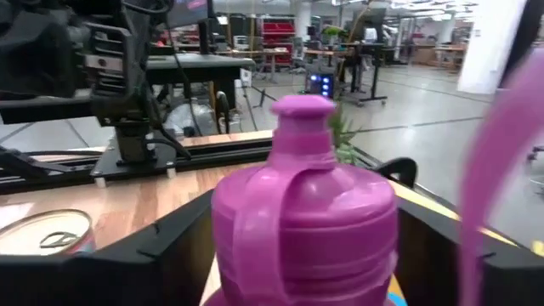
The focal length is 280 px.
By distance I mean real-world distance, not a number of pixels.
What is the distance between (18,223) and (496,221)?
231.8 cm

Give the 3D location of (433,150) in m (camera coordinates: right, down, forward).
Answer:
(1.599, -0.042, 2.735)

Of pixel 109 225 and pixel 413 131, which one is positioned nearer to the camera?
pixel 109 225

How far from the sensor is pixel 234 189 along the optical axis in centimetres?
7.4

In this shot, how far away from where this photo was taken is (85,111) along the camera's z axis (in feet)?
2.48

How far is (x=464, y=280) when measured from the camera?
0.206 feet

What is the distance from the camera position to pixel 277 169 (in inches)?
2.67

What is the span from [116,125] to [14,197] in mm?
175

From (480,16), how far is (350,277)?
581.4 cm

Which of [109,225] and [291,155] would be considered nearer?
[291,155]

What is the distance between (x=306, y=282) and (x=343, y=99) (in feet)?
15.85

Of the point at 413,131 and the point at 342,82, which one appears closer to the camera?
the point at 413,131

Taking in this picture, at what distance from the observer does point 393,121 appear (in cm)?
349.9

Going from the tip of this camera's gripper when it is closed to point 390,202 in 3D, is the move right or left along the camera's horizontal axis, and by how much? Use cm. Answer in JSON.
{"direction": "right", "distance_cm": 2.0}

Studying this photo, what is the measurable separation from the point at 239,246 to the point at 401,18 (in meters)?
6.20

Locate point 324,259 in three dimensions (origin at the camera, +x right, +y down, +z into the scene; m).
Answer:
(0.012, 0.024, 0.063)

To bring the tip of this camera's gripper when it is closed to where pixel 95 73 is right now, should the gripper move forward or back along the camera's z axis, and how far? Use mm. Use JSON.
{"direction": "forward", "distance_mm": 128}

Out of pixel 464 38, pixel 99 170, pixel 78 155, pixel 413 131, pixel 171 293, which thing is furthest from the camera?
pixel 464 38

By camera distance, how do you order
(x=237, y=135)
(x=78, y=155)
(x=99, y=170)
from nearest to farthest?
(x=99, y=170)
(x=78, y=155)
(x=237, y=135)

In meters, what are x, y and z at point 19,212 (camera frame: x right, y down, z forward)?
(-0.339, 0.079, 0.370)

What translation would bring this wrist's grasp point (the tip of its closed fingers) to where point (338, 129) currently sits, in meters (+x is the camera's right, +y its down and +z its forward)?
(0.084, -0.053, 0.284)

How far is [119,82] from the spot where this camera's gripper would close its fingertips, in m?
0.22

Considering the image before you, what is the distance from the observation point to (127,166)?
453 mm

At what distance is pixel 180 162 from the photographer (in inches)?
19.14

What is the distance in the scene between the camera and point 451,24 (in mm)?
4961

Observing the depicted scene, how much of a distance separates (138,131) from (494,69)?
5726 millimetres

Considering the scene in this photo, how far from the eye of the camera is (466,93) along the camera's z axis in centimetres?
475.2
